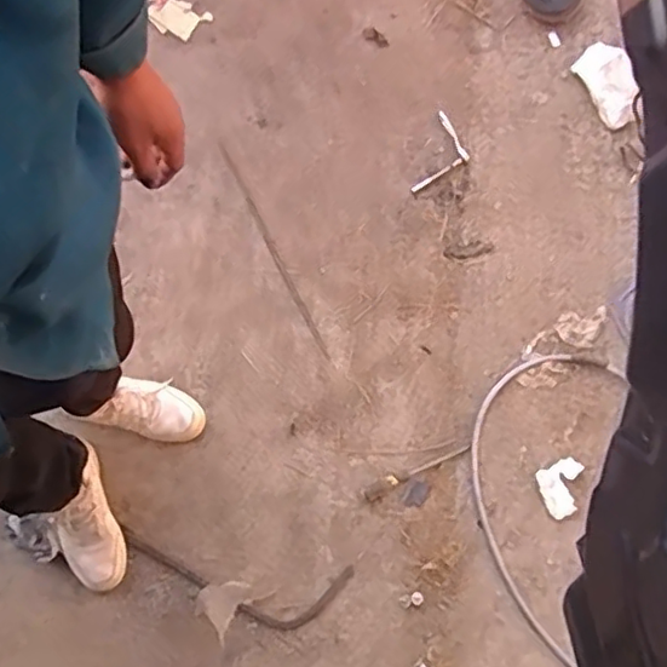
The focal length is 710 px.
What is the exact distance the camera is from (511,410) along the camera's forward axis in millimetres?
1489

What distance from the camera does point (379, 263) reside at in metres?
1.590

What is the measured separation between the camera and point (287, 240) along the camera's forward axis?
1.581 meters

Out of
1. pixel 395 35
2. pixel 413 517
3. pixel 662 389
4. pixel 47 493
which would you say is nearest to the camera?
pixel 662 389

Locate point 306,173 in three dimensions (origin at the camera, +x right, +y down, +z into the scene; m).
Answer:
(-0.061, -0.365, 1.634)

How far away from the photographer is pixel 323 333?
1.532 m

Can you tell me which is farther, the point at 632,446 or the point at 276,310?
the point at 276,310

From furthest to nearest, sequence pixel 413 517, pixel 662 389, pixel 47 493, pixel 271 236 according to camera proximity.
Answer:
pixel 271 236
pixel 413 517
pixel 47 493
pixel 662 389

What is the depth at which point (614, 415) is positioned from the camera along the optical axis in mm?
1470

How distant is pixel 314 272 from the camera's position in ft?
5.153

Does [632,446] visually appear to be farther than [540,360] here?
No

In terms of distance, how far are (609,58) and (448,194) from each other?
0.503 m

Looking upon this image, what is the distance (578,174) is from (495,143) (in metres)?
0.205

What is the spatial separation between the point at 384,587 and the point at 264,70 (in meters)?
1.194

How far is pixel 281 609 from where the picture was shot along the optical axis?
4.405 ft

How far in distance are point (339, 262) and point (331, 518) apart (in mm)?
556

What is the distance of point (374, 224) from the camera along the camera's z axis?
162.1 cm

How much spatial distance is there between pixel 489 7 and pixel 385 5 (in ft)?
0.853

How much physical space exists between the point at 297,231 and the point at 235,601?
2.570 feet

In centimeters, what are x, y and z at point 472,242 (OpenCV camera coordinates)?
(31.5, -20.5, 161.3)

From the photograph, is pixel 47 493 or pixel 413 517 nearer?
pixel 47 493

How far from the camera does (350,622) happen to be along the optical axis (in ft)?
4.438

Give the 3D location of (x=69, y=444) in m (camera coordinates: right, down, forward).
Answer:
(-0.452, 0.191, 1.210)
